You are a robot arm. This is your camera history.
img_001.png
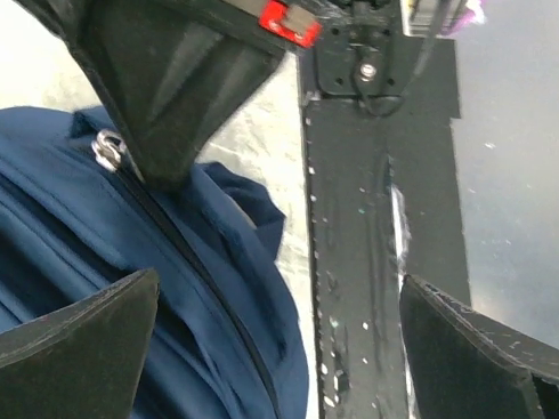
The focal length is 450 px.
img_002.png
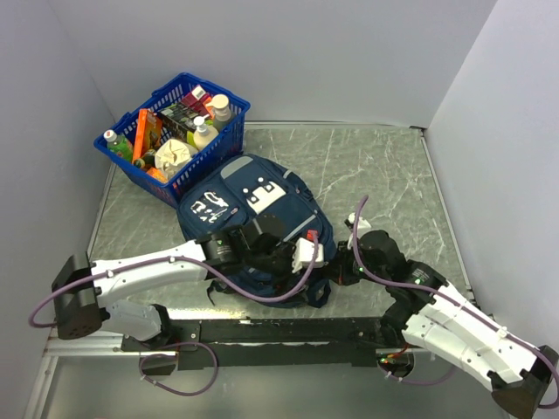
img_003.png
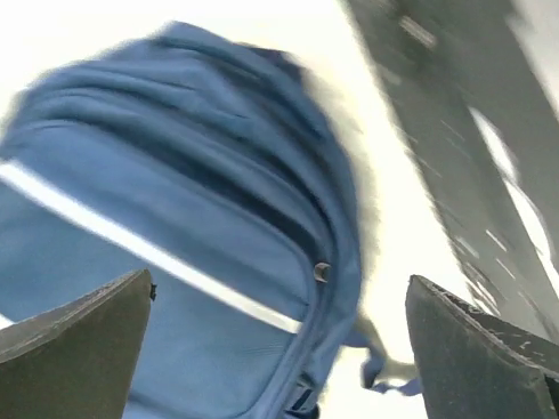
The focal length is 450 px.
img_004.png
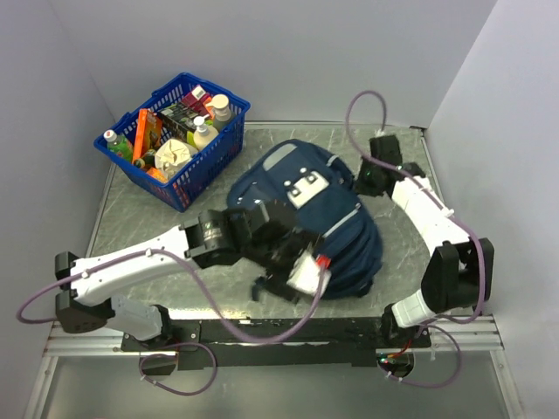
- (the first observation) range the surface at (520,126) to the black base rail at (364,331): 206mm
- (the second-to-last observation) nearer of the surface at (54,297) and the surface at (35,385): the surface at (35,385)
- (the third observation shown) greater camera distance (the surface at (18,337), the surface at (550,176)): the surface at (550,176)
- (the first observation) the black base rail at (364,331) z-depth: 314mm
